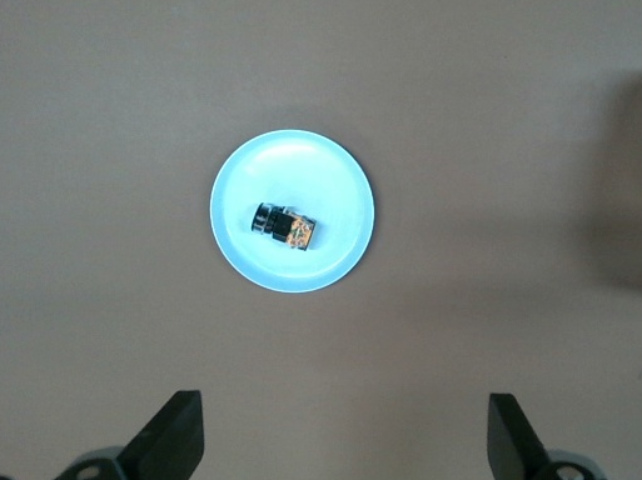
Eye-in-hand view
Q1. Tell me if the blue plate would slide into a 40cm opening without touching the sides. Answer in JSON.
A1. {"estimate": true}

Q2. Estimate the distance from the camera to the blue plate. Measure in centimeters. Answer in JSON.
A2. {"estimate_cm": 55.4}

